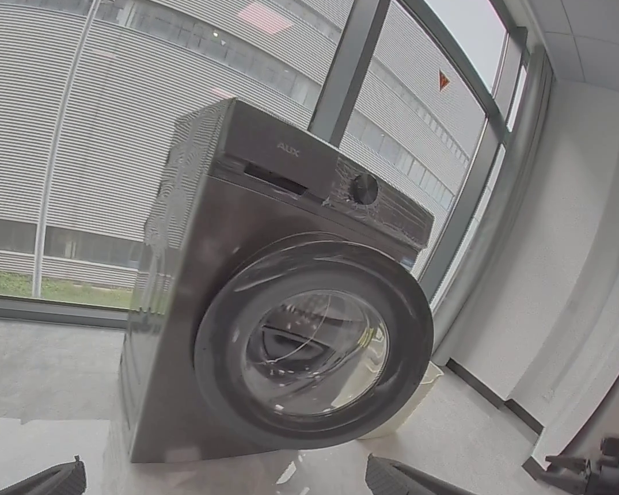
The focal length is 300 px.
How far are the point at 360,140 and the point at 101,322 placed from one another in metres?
1.463

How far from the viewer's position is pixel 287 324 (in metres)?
0.640

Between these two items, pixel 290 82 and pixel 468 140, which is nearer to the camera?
pixel 290 82

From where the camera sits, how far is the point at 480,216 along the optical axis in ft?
7.788

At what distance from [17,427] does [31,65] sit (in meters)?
1.130

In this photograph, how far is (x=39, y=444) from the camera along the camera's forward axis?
412 millimetres

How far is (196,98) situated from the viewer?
1042 millimetres

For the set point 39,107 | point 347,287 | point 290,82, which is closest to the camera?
point 347,287

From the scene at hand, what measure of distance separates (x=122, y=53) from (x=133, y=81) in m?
0.107

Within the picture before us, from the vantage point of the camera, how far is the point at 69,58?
724 millimetres

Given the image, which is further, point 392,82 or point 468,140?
point 468,140

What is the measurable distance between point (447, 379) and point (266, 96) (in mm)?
2411

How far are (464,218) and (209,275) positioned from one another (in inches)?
90.98

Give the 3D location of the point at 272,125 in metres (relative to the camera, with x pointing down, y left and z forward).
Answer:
(-0.191, 0.050, 0.464)

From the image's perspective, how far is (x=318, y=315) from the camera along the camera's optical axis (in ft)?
2.239

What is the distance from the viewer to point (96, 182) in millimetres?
906

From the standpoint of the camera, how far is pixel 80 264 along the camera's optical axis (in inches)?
37.20

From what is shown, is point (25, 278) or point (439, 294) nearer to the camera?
point (25, 278)

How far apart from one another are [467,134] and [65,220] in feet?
8.206

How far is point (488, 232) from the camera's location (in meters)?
2.327

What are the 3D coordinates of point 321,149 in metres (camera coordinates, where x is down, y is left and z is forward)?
(-0.168, -0.024, 0.526)

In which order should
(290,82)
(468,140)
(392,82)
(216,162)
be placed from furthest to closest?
(468,140), (392,82), (290,82), (216,162)

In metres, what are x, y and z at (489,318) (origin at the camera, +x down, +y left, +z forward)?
(0.533, -1.584, 2.481)
